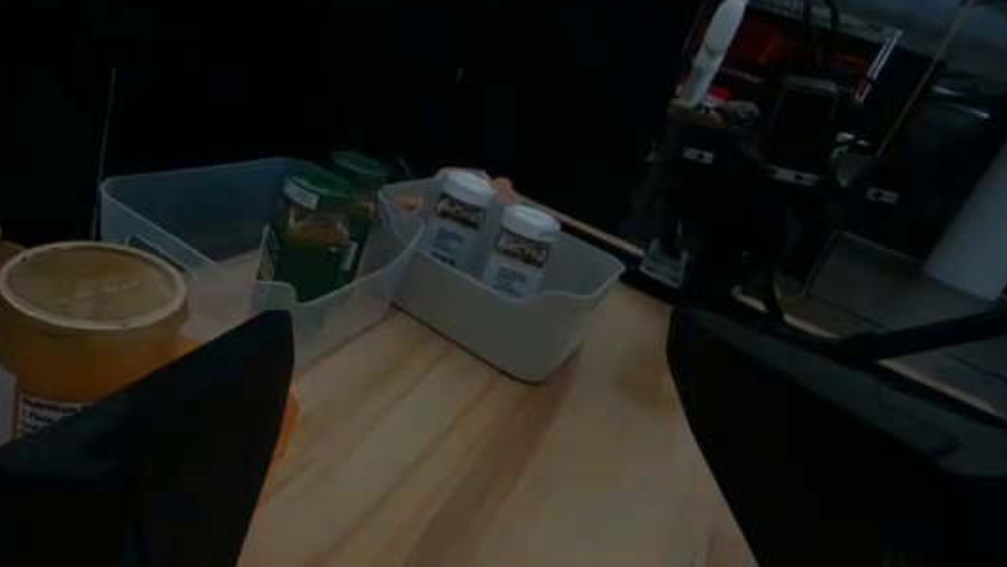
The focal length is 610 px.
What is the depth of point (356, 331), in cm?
44.0
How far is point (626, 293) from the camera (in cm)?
70.2
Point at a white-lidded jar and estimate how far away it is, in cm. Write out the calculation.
Location: (514, 267)
Edges: (506, 294), (536, 210)
Apparent span = √((536 - 506)² + (294 - 210)²) = 89 px
Actual span ≈ 6.6 cm
Depth = focal length × actual span / apparent span = 610 × 6.6 / 89 = 45.2 cm
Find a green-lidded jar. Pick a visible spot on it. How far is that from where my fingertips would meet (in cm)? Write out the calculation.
Where the fingertips would meet: at (486, 339), depth ≈ 11.0 cm
Green-lidded jar: at (305, 246), depth ≈ 37.8 cm
Ahead = object depth - fingertip depth = 37.8 - 11.0 = 26.8 cm
Right of the fingertips ≈ -8.7 cm
Down from the fingertips ≈ -1.1 cm
Distance = √(ahead² + right² + down²) = √(26.8² + (-8.7)² + (-1.1)²) = 28.2 cm
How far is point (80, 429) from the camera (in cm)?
6.3
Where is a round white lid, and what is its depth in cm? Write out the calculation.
Location: (524, 220)
Edges: (505, 215), (557, 232)
Apparent span = √((557 - 505)² + (232 - 215)²) = 55 px
Actual span ≈ 4.0 cm
Depth = focal length × actual span / apparent span = 610 × 4.0 / 55 = 44.4 cm
